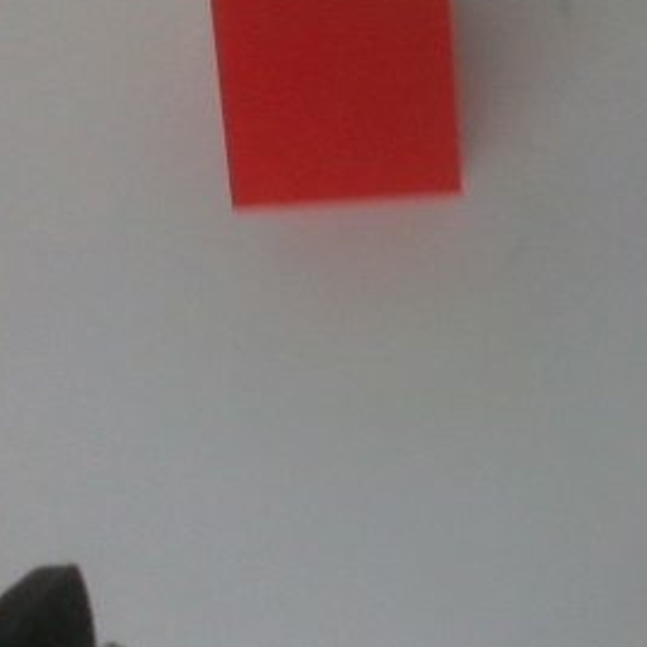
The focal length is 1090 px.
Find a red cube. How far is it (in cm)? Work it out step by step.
Position in the image: (341, 76)
Edges: (221, 86), (454, 69)
Apparent size = sqrt((454 - 221)^2 + (86 - 69)^2) = 234 px
Actual size: about 4.7 cm
Distance = focal length * actual size / apparent size = 1090 * 4.7 / 234 = 21.9 cm
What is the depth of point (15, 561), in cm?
29.1
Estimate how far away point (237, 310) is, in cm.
27.9
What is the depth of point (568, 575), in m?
0.286
